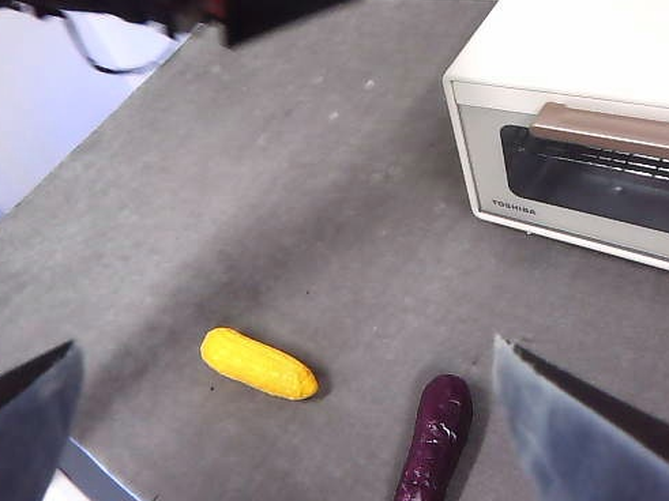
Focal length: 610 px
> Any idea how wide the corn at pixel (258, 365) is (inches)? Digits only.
1.6
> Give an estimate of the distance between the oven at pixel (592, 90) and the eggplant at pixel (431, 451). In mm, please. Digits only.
284
